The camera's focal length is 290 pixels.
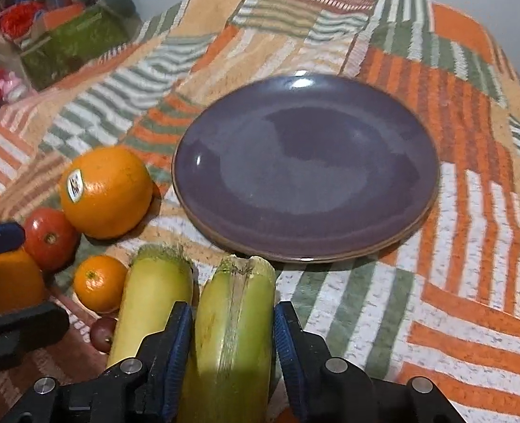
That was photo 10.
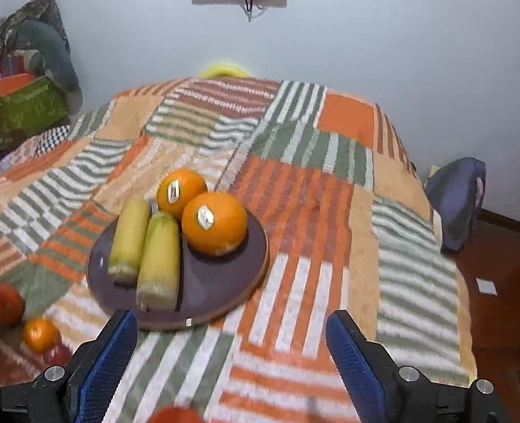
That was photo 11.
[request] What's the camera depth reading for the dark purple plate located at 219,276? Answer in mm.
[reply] 276
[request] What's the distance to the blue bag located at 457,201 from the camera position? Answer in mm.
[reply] 1107
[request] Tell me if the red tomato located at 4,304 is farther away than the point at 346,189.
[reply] no
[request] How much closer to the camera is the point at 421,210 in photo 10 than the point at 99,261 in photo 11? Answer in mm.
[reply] 123
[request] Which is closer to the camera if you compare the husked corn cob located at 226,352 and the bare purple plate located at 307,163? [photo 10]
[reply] husked corn cob
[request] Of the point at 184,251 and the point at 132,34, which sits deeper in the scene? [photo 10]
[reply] point at 132,34
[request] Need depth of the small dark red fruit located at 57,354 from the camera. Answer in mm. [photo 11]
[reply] 179
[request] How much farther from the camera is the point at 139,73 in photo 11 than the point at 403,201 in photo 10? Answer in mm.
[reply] 1120
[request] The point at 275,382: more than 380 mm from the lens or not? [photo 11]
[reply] no
